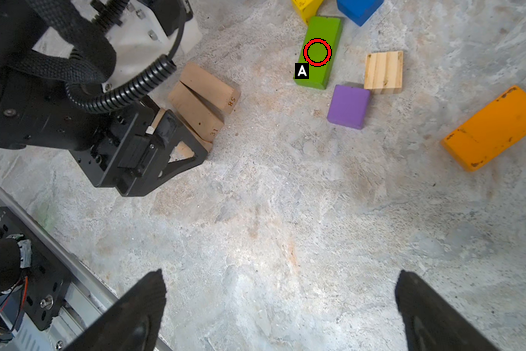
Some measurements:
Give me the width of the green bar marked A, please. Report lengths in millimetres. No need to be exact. 32
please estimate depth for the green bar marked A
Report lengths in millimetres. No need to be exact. 235
